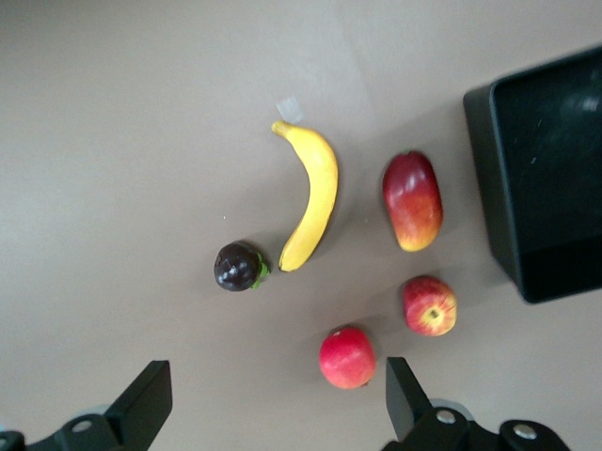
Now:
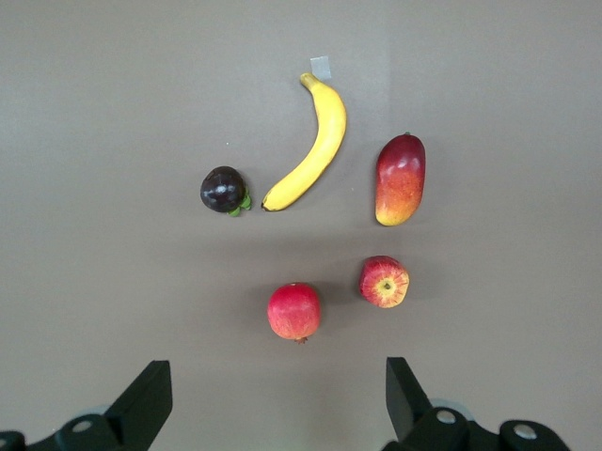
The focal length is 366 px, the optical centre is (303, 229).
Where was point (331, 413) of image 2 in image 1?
hidden
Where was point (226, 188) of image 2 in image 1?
[238, 269]
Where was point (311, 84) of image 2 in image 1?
[286, 132]
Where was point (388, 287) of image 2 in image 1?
[435, 315]
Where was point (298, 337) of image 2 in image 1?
[359, 385]
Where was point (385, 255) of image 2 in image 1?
[422, 274]
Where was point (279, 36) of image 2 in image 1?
[235, 92]
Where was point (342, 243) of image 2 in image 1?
[374, 276]
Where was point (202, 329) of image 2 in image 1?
[265, 392]
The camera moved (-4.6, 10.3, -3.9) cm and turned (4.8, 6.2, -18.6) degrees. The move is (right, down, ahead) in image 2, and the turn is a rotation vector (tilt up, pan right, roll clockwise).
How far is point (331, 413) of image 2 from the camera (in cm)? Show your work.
Match in image 1: hidden, so can't triangulate
Estimated depth ≈ 59.9 cm
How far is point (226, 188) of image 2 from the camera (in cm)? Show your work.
Match in image 1: (238, 269)
Lens distortion: small
With the camera's turn undone = (238, 269) rotated by (-4.8, -6.2, 18.6) degrees = (181, 271)
Parallax in y = 271 - 188 = 83 px
Pixels from centre = 271 - 229 = 42 px
Depth = (focal length * move down - pixels from centre * move ahead) / parallax = (366 * 10.3 - 42 * (-3.9)) / 83 = (3769.8 - (-163.8)) / 83 = 3933.6 / 83 = 47.4 cm
